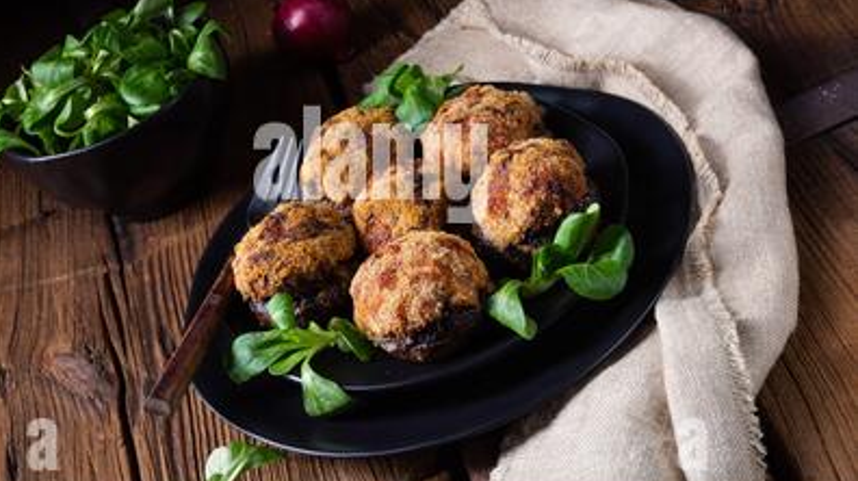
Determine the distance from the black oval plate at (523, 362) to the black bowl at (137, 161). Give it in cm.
30

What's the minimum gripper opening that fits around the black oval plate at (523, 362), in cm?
25

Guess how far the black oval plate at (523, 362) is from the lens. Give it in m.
0.91

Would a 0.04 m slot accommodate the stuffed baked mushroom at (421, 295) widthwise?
no

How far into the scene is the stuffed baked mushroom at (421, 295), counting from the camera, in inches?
35

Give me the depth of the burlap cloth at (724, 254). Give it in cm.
94

